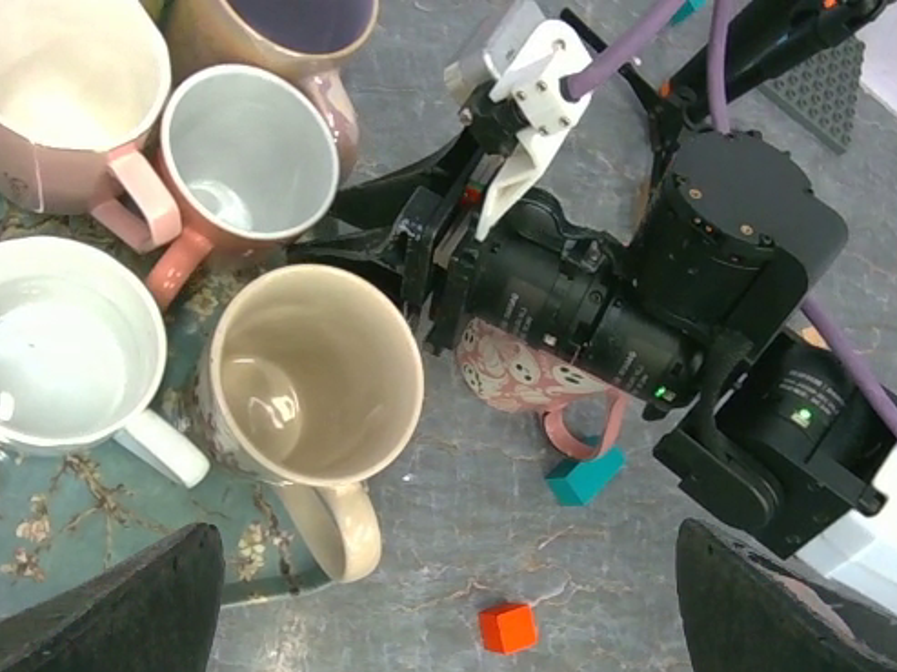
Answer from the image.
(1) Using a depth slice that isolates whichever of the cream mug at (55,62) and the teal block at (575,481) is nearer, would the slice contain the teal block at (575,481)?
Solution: no
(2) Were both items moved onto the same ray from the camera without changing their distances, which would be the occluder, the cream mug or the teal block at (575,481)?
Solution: the cream mug
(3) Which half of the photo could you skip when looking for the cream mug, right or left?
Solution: right
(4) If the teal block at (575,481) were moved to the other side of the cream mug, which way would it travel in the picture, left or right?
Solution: left
